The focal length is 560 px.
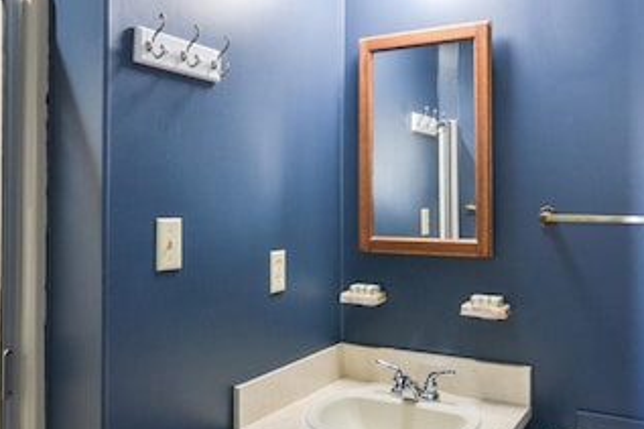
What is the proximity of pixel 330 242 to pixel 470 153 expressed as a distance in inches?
21.2

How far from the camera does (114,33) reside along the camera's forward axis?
1189 mm

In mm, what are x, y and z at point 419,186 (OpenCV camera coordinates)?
(308, -86, 1691)

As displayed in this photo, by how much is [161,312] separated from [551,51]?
4.04 ft

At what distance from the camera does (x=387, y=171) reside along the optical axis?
5.73 ft

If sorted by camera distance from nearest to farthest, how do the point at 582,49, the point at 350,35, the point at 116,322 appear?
the point at 116,322
the point at 582,49
the point at 350,35

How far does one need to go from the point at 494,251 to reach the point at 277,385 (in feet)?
2.41

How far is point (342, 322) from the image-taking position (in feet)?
6.13

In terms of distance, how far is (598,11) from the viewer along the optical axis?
1457mm

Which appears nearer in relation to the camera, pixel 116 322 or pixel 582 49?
pixel 116 322

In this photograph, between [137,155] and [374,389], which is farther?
[374,389]

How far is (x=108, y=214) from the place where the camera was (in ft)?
3.84

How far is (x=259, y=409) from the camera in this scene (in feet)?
4.95

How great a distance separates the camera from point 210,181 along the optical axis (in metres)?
1.40

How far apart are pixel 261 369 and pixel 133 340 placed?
43 centimetres

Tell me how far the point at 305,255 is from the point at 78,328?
0.69 metres

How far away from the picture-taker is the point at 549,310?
59.8 inches

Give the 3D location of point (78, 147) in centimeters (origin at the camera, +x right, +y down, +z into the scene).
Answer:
(-50, -14, 121)

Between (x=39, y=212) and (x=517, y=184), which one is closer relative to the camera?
(x=39, y=212)

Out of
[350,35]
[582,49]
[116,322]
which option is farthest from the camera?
[350,35]

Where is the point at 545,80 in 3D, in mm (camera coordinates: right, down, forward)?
(641, -381, 1530)

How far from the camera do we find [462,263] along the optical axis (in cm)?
166

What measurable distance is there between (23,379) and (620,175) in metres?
1.51
